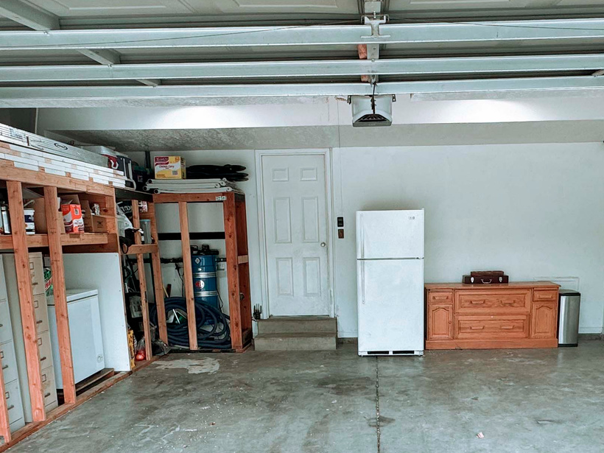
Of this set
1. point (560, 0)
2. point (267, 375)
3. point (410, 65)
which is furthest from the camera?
point (267, 375)

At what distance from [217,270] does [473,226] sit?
3400 millimetres

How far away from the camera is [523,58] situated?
10.6ft

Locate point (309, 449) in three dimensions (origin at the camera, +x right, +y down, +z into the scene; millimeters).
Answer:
(60, 1562, 3818)

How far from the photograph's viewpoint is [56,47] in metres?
3.09

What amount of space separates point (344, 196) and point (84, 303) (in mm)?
3493

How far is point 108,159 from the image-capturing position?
6.28m

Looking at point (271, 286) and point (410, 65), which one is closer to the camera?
point (410, 65)

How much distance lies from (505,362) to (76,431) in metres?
4.37

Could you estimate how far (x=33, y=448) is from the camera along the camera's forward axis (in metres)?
4.14

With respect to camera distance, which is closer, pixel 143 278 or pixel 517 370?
pixel 517 370

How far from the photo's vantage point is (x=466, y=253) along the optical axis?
767 centimetres

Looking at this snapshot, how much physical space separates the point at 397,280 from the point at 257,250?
6.99 ft

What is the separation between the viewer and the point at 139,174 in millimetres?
7320

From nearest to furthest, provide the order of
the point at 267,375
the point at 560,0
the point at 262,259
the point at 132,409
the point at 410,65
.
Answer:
the point at 560,0, the point at 410,65, the point at 132,409, the point at 267,375, the point at 262,259

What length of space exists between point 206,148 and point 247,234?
1.19m

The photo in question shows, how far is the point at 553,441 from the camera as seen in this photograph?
12.1ft

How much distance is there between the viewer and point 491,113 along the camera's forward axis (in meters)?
5.84

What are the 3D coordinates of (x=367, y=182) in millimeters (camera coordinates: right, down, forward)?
(908, -482, 7823)

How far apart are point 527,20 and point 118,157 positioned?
4.88 metres

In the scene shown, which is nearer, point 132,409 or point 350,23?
point 350,23

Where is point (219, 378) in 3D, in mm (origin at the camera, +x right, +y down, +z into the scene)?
(-836, 1626, 5963)

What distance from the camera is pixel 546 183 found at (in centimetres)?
754
